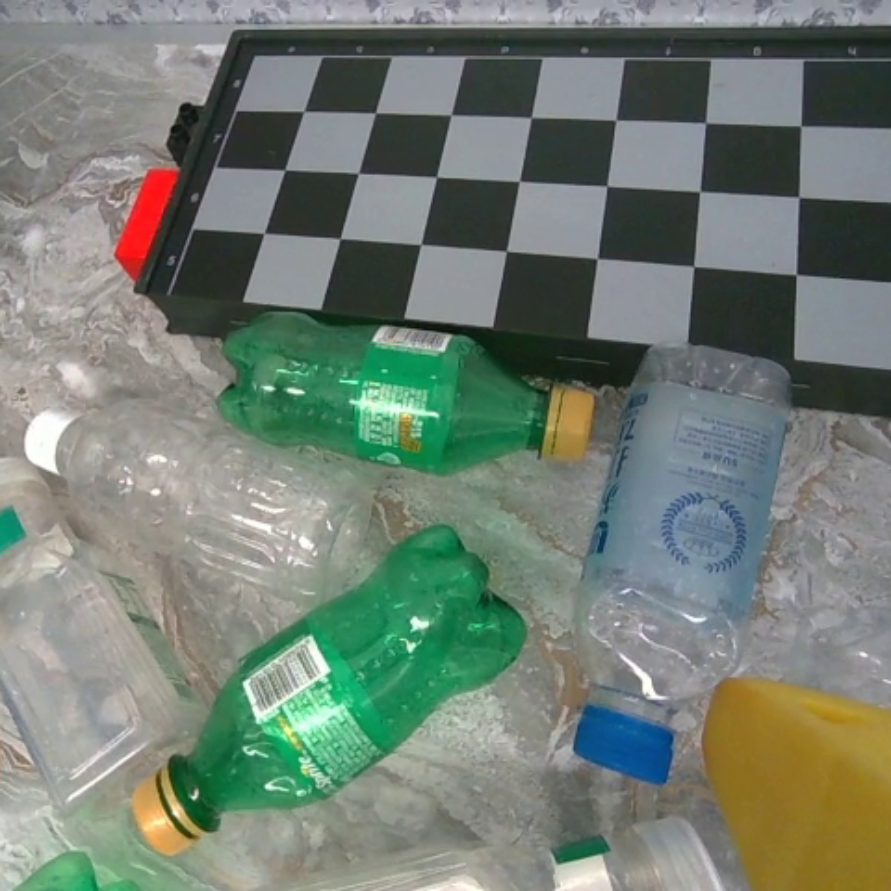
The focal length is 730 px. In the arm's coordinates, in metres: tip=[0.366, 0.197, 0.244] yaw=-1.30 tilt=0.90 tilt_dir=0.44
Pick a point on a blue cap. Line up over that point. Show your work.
Blue cap: pixel (619, 741)
Spot straight below the gripper: (462, 762)
Gap right in the picture ≈ 0.057 m
Gap up in the picture ≈ 0.005 m
Picture right, in the arm's axes = (cos(yaw), sin(yaw)) = (cos(-1.30), sin(-1.30)) = (0.267, -0.964)
Picture up, in the arm's axes = (-sin(yaw), cos(yaw)) = (0.964, 0.267)
Move = gap right · picture right + gap up · picture up = 0.057 · (0.267, -0.964) + 0.005 · (0.964, 0.267) = (0.020, -0.054) m
New position = tip + move = (0.366, 0.197) + (0.020, -0.054) = (0.386, 0.143) m
Length of the move = √(0.020² + (-0.054)²) = 0.058 m
Lined up before the move (within 0.02 m)? 0.058 ≥ 0.02, so no
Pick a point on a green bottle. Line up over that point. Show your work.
Green bottle: pixel (342, 685)
Spot straight below the gripper: (462, 762)
Gap right in the picture ≈ -0.036 m
Gap up in the picture ≈ 0.024 m
Picture right, in the arm's axes = (cos(yaw), sin(yaw)) = (cos(-1.30), sin(-1.30)) = (0.267, -0.964)
Picture up, in the arm's axes = (-sin(yaw), cos(yaw)) = (0.964, 0.267)
Move = gap right · picture right + gap up · picture up = -0.036 · (0.267, -0.964) + 0.024 · (0.964, 0.267) = (0.014, 0.041) m
New position = tip + move = (0.366, 0.197) + (0.014, 0.041) = (0.380, 0.238) m
Length of the move = √(0.014² + 0.041²) = 0.043 m
Lined up before the move (within 0.02 m)? 0.043 ≥ 0.02, so no
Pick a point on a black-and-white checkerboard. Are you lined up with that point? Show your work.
Black-and-white checkerboard: pixel (602, 195)
Spot straight below the gripper: (462, 762)
Gap right in the picture ≈ 0.087 m
Gap up in the picture ≈ 0.235 m
Picture right, in the arm's axes = (cos(yaw), sin(yaw)) = (cos(-1.30), sin(-1.30)) = (0.267, -0.964)
Picture up, in the arm's axes = (-sin(yaw), cos(yaw)) = (0.964, 0.267)
Move = gap right · picture right + gap up · picture up = 0.087 · (0.267, -0.964) + 0.235 · (0.964, 0.267) = (0.250, -0.021) m
New position = tip + move = (0.366, 0.197) + (0.250, -0.021) = (0.616, 0.176) m
Length of the move = √(0.250² + (-0.021)²) = 0.251 m
Lined up (within 0.02 m)? 0.251 ≥ 0.02, so no
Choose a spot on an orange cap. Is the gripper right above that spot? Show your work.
Orange cap: pixel (572, 407)
Spot straight below the gripper: (462, 762)
Gap right in the picture ≈ 0.059 m
Gap up in the picture ≈ 0.129 m
Picture right, in the arm's axes = (cos(yaw), sin(yaw)) = (cos(-1.30), sin(-1.30)) = (0.267, -0.964)
Picture up, in the arm's axes = (-sin(yaw), cos(yaw)) = (0.964, 0.267)
Move = gap right · picture right + gap up · picture up = 0.059 · (0.267, -0.964) + 0.129 · (0.964, 0.267) = (0.140, -0.022) m
New position = tip + move = (0.366, 0.197) + (0.140, -0.022) = (0.506, 0.175) m
Length of the move = √(0.140² + (-0.022)²) = 0.142 m
Lined up (within 0.02 m)? 0.142 ≥ 0.02, so no
